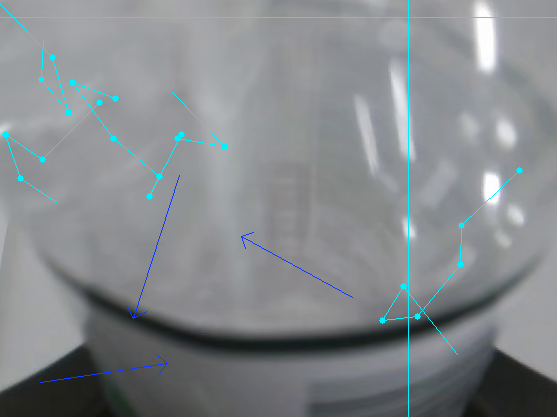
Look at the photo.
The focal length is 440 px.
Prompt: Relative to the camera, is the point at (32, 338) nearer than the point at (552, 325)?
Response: no

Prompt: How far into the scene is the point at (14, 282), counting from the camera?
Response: 419 mm

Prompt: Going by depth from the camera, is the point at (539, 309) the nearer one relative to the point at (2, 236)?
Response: yes

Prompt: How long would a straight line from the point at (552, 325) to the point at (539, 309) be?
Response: 14 mm

